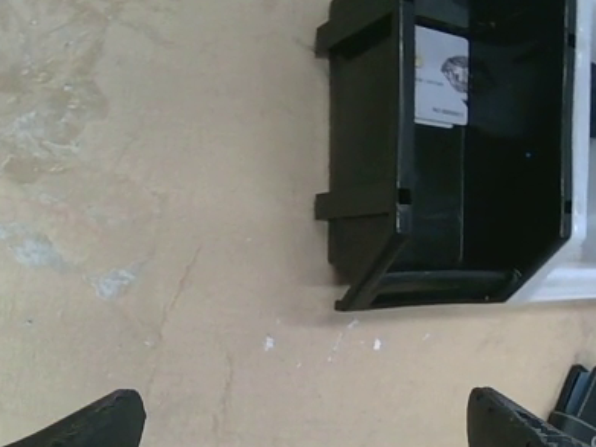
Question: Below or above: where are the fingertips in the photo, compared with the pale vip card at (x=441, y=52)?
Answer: Below.

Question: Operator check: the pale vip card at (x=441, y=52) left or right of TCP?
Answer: Right.

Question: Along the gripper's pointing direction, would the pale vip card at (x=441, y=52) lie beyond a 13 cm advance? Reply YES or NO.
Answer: YES.

